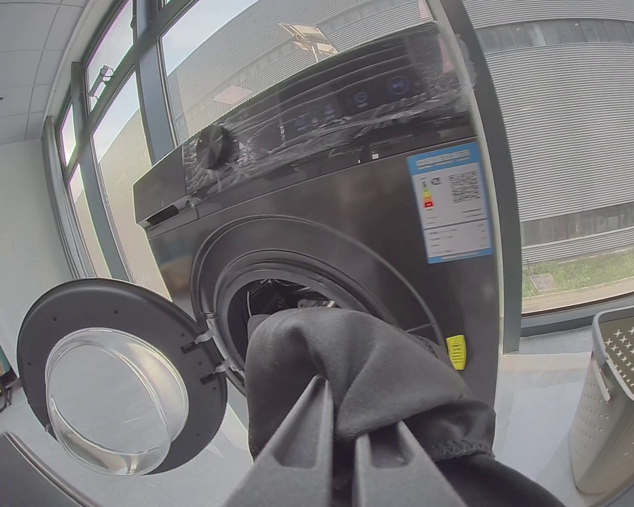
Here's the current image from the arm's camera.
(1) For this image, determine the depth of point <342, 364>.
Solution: 3 in.
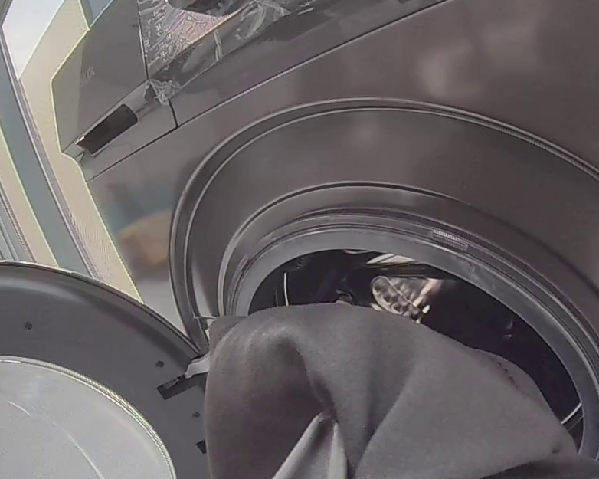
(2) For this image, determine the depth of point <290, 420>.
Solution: 4 in.
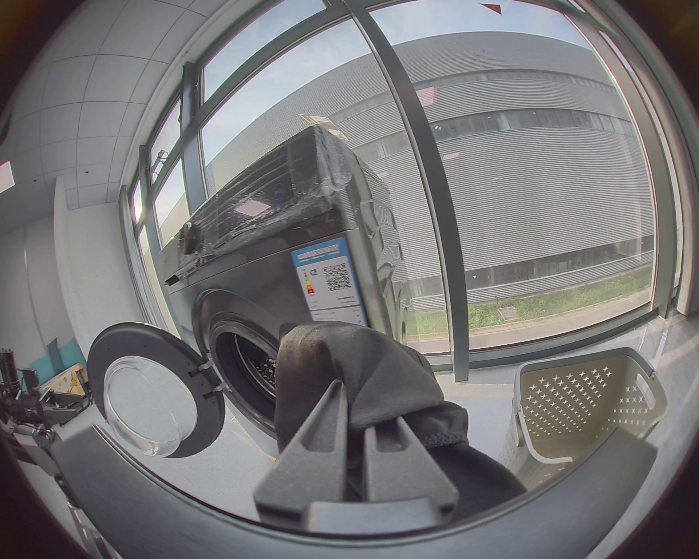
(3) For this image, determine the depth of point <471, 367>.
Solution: 30 in.
